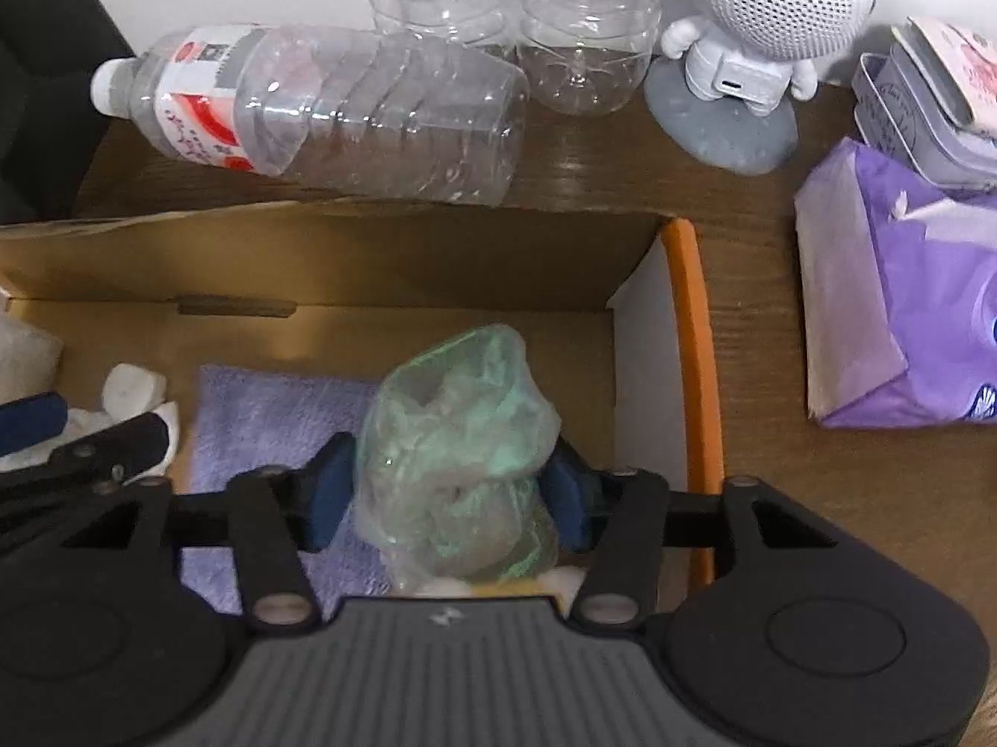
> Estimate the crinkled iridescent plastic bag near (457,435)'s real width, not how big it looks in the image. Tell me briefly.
roughly 1.7 inches
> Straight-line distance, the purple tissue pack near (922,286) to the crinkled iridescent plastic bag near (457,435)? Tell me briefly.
6.4 inches or so.
